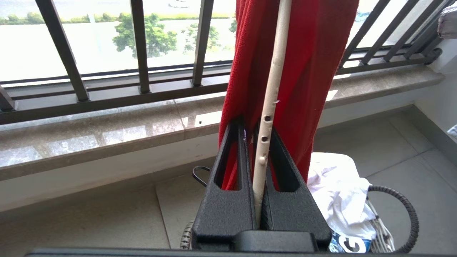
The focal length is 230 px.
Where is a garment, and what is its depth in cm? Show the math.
Pixel: (338, 188)
Opposite edges: (334, 153), (346, 235)
Span in the image = sqrt((346 - 334)**2 + (235 - 153)**2) = 83 px
Physical span ~ 17.0 cm
Distance = focal length * physical span / span in the image = 230 * 17.0 / 83 = 47.1 cm
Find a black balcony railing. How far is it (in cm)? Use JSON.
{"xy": [143, 85], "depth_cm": 53.2}
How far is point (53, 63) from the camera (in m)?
0.512
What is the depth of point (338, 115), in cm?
91.5
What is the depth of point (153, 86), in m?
0.569
